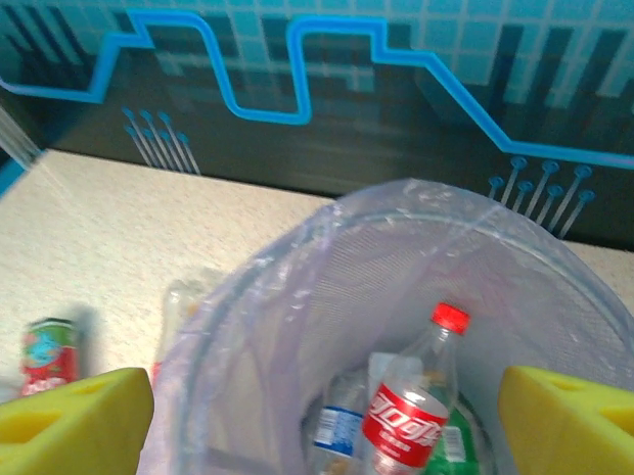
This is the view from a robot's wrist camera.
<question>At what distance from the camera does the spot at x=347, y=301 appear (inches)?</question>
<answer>14.4 inches.</answer>
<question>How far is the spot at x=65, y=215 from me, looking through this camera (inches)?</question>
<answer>28.5 inches.</answer>
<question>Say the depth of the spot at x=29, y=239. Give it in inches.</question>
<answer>27.5 inches.</answer>
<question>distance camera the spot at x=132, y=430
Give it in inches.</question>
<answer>3.3 inches.</answer>
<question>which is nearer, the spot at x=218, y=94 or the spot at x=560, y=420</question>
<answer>The spot at x=560, y=420.</answer>
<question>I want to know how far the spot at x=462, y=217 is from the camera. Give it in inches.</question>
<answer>10.7 inches.</answer>
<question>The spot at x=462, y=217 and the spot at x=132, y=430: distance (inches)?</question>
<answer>9.4 inches.</answer>
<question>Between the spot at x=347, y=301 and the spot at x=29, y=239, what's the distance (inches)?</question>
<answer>24.8 inches.</answer>
